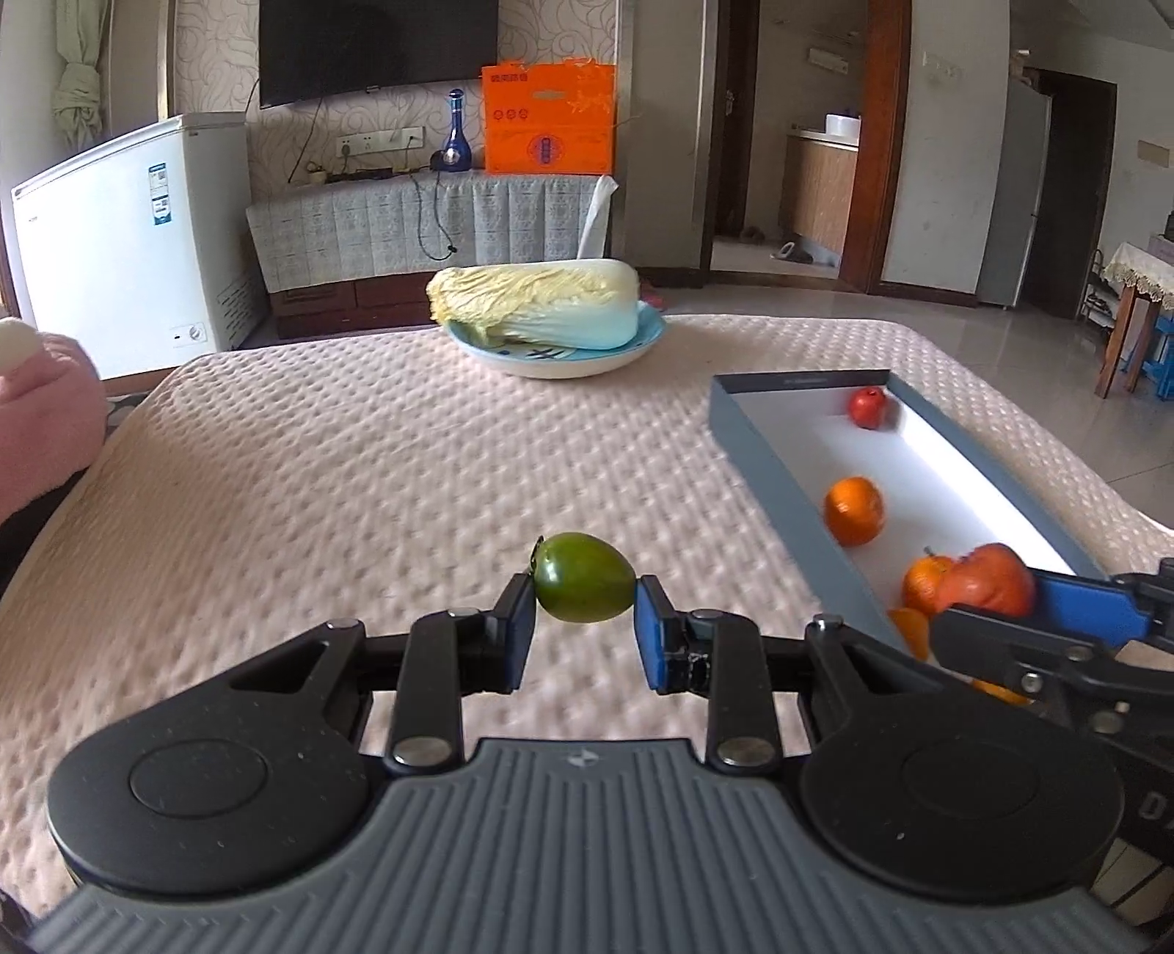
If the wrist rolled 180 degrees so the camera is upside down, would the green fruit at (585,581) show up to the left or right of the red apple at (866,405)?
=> right
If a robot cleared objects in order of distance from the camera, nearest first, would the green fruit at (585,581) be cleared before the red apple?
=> yes
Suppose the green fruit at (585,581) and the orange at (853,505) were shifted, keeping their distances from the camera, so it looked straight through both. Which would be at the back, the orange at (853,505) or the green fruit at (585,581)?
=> the orange
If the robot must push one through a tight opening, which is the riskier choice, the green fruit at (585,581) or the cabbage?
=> the cabbage
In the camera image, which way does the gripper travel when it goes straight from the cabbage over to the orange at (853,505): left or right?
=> right
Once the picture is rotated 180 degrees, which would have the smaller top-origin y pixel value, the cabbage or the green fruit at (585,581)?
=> the green fruit
